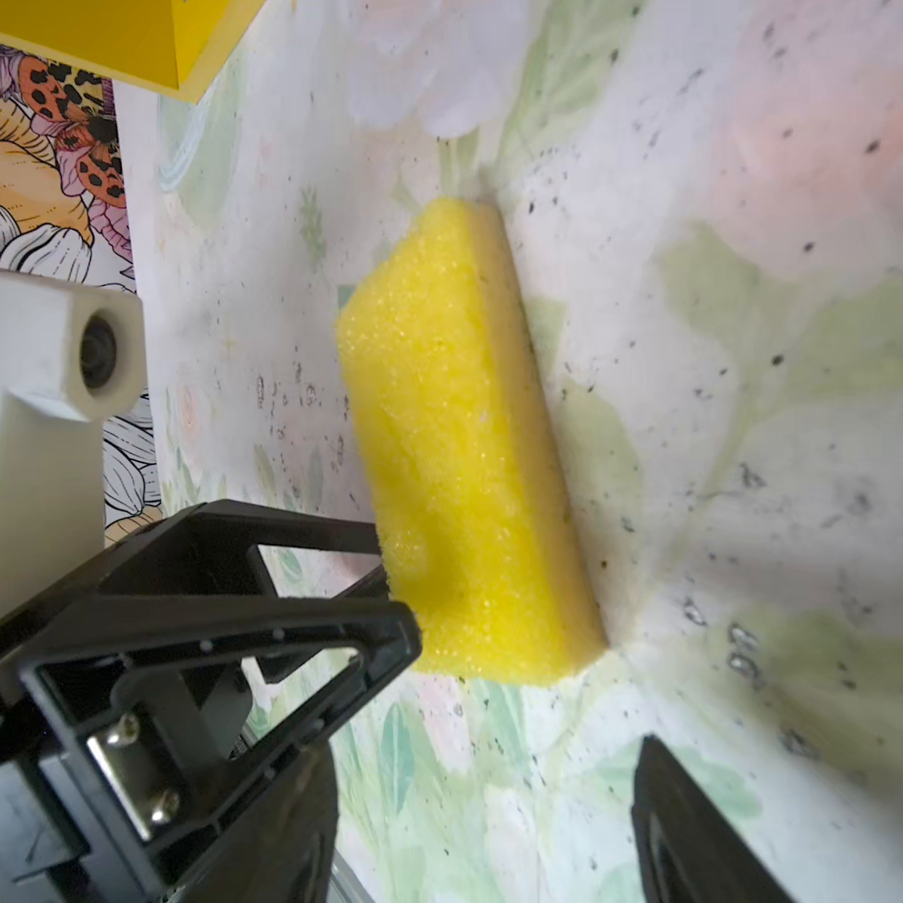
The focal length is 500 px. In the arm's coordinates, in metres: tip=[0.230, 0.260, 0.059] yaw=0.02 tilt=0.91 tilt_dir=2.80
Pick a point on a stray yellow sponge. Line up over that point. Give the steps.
Stray yellow sponge: pixel (450, 415)
Spot straight below the gripper: (626, 672)
Error right in the picture ~ -0.045 m
Error up in the picture ~ 0.057 m
Picture right, in the arm's axes = (cos(yaw), sin(yaw)) = (cos(0.02), sin(0.02)) = (1.000, 0.020)
Picture up, in the arm's axes = (-sin(yaw), cos(yaw)) = (-0.020, 1.000)
Move = error right * picture right + error up * picture up = -0.045 * (1.000, 0.020) + 0.057 * (-0.020, 1.000) = (-0.046, 0.056) m
Target = tip + move = (0.230, 0.260) + (-0.046, 0.056) = (0.184, 0.316) m
Distance to move = sqrt((-0.046)**2 + 0.056**2) = 0.072 m
Lined up to begin with (within 0.02 m)? 0.072 >= 0.02, so no
